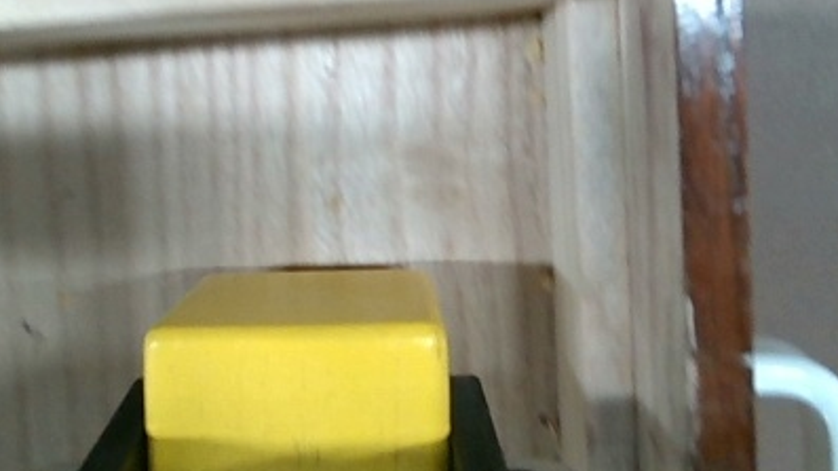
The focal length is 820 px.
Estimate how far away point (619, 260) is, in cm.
15.0
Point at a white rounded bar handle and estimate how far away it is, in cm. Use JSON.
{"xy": [820, 455], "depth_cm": 15.3}
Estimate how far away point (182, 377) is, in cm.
13.7
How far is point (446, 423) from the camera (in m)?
0.137
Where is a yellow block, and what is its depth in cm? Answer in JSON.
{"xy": [296, 455], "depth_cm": 13.6}
